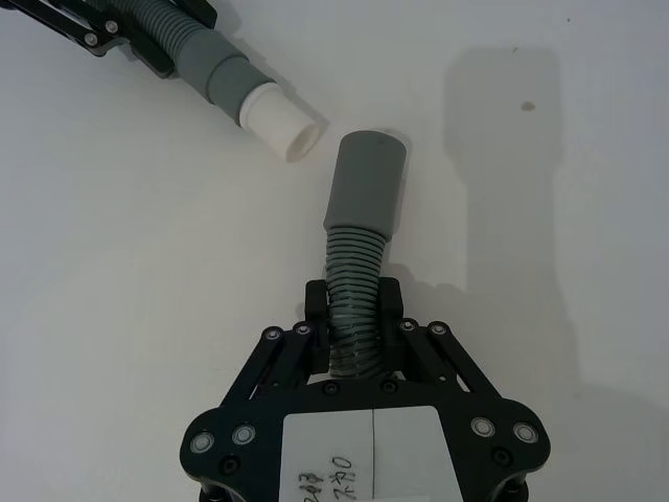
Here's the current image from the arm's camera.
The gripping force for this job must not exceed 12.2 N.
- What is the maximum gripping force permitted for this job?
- 12.2 N
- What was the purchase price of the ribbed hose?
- The photo cannot show that.
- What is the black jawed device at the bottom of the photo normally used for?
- It is normally used for gripping and holding objects.
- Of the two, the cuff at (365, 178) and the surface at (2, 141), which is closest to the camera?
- The cuff at (365, 178)
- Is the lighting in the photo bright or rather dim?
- Rather dim
